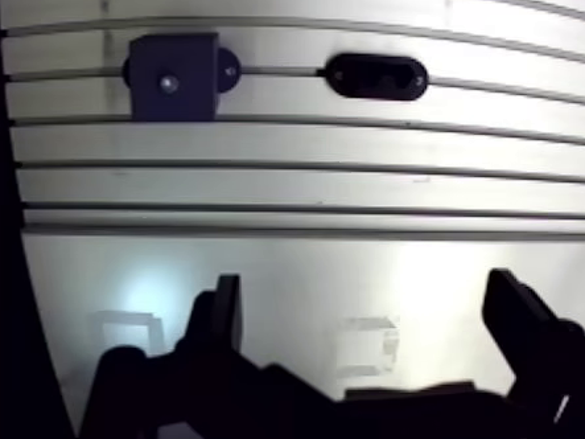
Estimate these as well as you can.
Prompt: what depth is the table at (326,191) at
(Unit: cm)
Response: roughly 54.9 centimetres

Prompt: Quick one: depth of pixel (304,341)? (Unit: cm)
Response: roughly 62.2 centimetres

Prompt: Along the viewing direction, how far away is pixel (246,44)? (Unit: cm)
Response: roughly 47.7 centimetres

